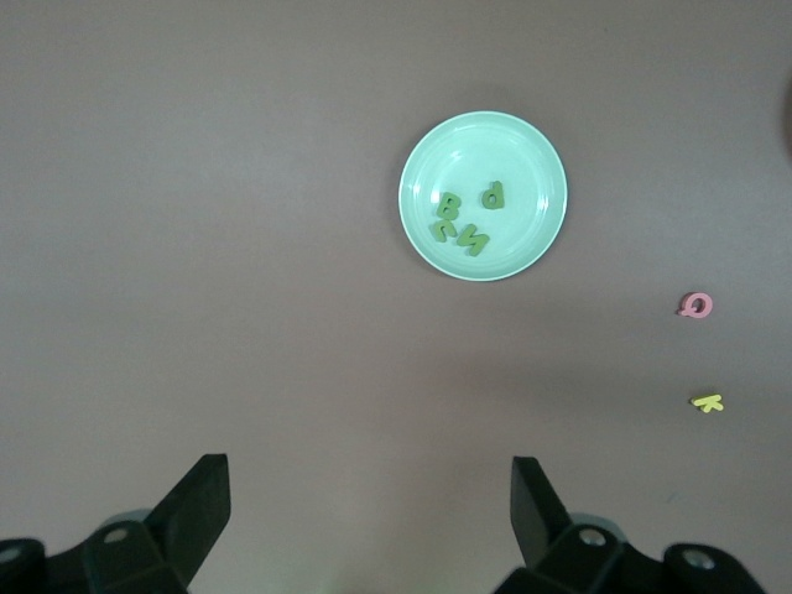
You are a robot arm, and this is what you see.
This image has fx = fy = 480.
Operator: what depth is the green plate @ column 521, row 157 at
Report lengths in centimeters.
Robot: approximately 58.1 cm
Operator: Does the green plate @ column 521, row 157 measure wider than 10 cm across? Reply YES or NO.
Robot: YES
